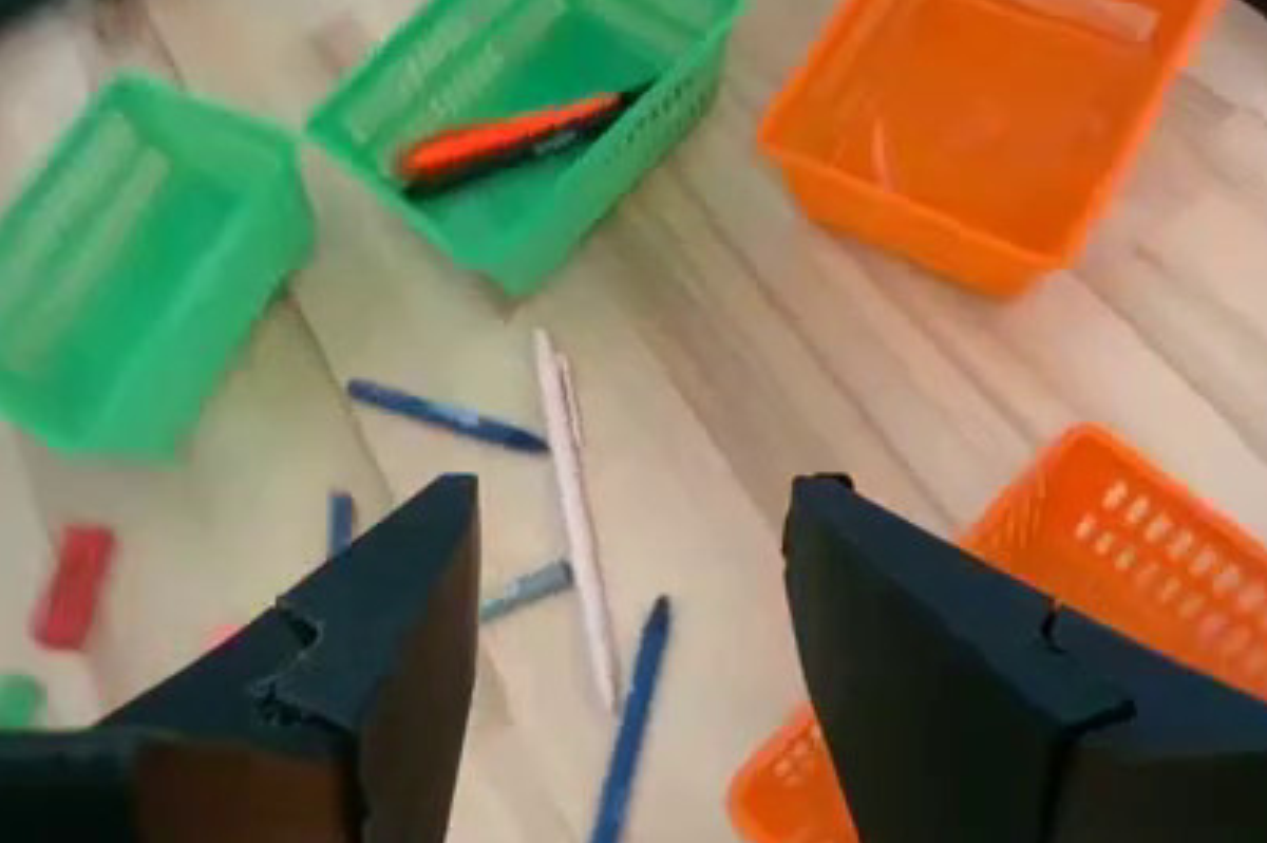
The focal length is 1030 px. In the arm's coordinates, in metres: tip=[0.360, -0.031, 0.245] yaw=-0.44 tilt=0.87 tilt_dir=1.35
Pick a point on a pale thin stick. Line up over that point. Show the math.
Pale thin stick: pixel (559, 400)
Spot straight below the gripper: (769, 741)
Gap right in the picture: about -0.071 m
Gap up in the picture: about 0.131 m
Picture right, in the arm's axes = (cos(yaw), sin(yaw)) = (cos(-0.44), sin(-0.44)) = (0.905, -0.426)
Picture up, in the arm's axes = (-sin(yaw), cos(yaw)) = (0.426, 0.905)
Move = gap right * picture right + gap up * picture up = -0.071 * (0.905, -0.426) + 0.131 * (0.426, 0.905) = (-0.008, 0.149) m
Goal = tip + move = (0.360, -0.031) + (-0.008, 0.149) = (0.352, 0.118) m
Distance to move = sqrt((-0.008)^2 + 0.149^2) = 0.149 m
Lined up already (within 0.02 m)? 0.149 >= 0.02, so no
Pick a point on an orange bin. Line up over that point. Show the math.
Orange bin: pixel (967, 109)
Spot straight below the gripper: (769, 741)
Gap right in the picture: about 0.100 m
Gap up in the picture: about 0.241 m
Picture right, in the arm's axes = (cos(yaw), sin(yaw)) = (cos(-0.44), sin(-0.44)) = (0.905, -0.426)
Picture up, in the arm's axes = (-sin(yaw), cos(yaw)) = (0.426, 0.905)
Move = gap right * picture right + gap up * picture up = 0.100 * (0.905, -0.426) + 0.241 * (0.426, 0.905) = (0.193, 0.176) m
Goal = tip + move = (0.360, -0.031) + (0.193, 0.176) = (0.553, 0.145) m
Distance to move = sqrt(0.193^2 + 0.176^2) = 0.261 m
Lined up already (within 0.02 m)? 0.261 >= 0.02, so no
